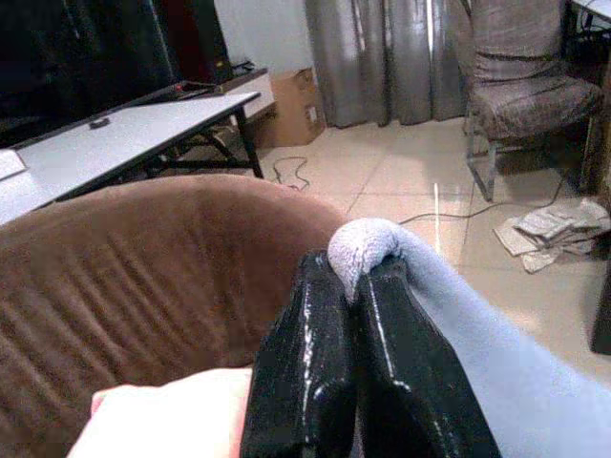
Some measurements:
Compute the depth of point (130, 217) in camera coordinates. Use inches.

Roughly 25.1 in

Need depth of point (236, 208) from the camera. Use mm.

Roughly 647 mm

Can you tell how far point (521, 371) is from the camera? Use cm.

Roughly 10.4 cm

